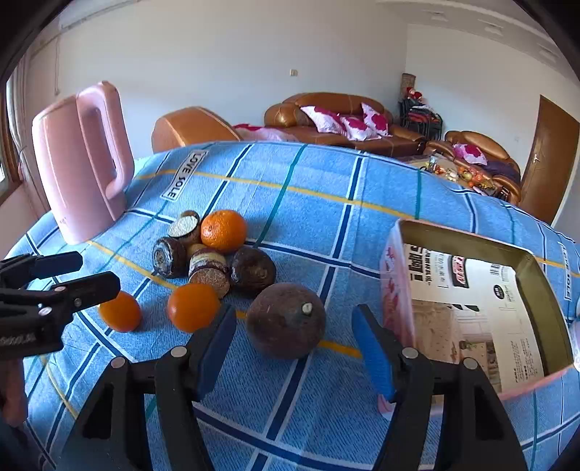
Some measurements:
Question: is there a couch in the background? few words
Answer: Yes, a brown one

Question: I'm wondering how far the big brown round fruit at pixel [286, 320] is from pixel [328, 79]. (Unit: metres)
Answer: 3.10 meters

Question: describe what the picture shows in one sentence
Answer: Black gripper fingers reach over a table with a blue plaid cloth holding assorted round fruit, a pink pitcher-like container and a pink open box lined with newspaper, with brown leather seating behind.

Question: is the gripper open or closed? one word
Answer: Open

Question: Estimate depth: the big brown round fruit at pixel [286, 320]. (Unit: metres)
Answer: 0.11 meters

